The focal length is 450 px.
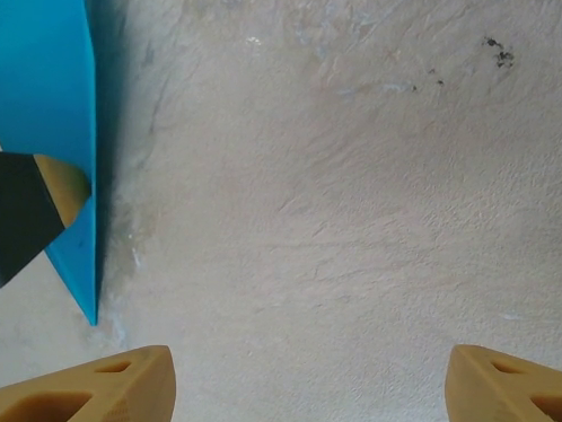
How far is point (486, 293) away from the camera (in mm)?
122

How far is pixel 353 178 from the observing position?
0.480ft

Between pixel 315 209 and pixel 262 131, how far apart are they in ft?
0.123

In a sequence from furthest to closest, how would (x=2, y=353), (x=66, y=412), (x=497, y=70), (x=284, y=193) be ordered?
1. (x=2, y=353)
2. (x=284, y=193)
3. (x=497, y=70)
4. (x=66, y=412)

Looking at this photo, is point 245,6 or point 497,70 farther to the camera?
point 245,6

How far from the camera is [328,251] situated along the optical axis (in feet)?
0.506

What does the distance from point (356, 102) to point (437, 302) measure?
0.069 metres

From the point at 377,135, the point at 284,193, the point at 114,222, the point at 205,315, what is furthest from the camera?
the point at 114,222

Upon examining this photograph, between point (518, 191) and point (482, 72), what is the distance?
0.112 feet

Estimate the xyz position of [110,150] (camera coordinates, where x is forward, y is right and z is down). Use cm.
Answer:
(23.4, -8.8, -3.1)

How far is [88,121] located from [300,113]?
12.5cm

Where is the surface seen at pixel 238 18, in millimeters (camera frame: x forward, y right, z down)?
(174, -16, -75)

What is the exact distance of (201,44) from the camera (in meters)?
0.188

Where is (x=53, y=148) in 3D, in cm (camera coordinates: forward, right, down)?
(23.8, -11.8, -3.3)

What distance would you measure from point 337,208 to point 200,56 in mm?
92

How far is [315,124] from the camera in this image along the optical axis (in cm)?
15.5

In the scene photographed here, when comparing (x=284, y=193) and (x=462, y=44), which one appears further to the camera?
(x=284, y=193)

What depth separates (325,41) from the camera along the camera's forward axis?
0.150 meters

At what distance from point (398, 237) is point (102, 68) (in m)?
0.181

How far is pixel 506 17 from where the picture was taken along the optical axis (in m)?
0.115

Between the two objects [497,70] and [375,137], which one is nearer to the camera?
[497,70]

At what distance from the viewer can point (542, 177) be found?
0.366 feet

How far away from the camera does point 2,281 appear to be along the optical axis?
0.187 m
